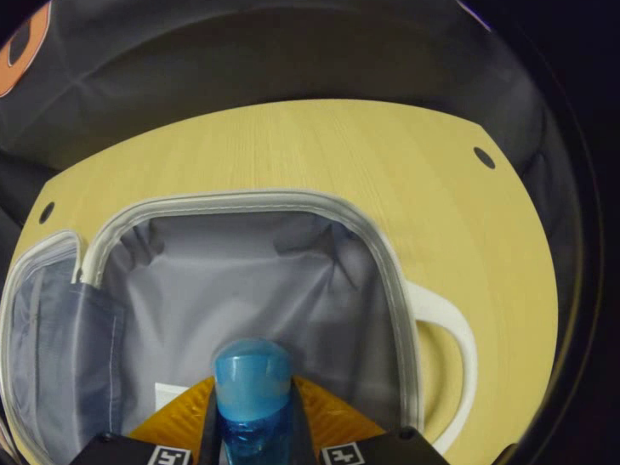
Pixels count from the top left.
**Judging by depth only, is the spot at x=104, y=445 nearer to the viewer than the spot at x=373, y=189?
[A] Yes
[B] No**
A

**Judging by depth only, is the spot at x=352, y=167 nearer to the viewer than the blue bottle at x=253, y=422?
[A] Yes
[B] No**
B

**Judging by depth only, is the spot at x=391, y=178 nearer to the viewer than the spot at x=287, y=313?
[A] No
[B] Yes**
A

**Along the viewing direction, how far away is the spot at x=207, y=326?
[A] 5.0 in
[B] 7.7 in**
B

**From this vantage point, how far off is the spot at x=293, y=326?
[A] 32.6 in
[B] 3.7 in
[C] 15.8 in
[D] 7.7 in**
D

